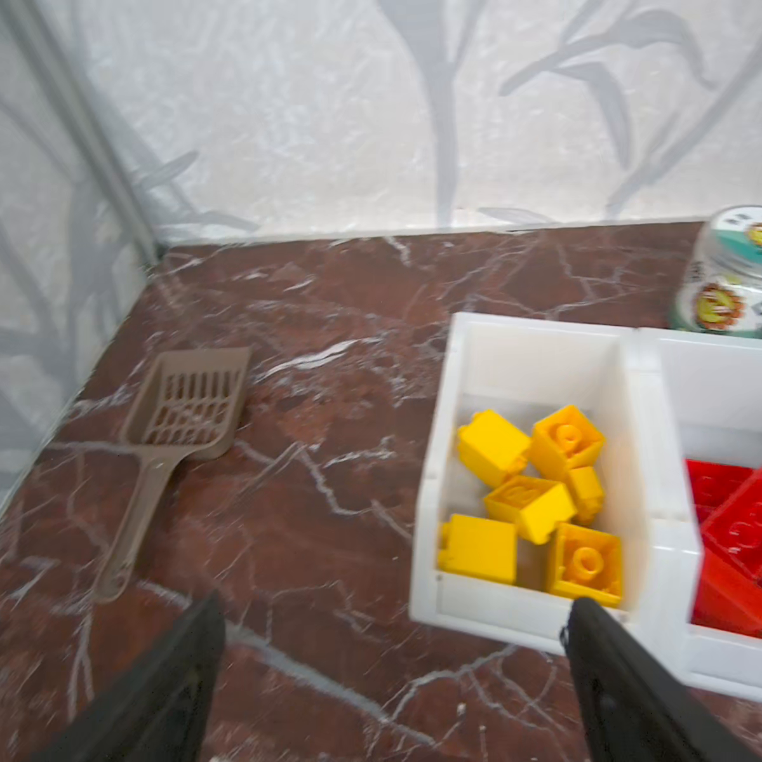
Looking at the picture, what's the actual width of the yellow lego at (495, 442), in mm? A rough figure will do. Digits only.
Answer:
45
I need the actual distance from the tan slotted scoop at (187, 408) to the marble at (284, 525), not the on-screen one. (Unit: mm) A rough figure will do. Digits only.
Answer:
147
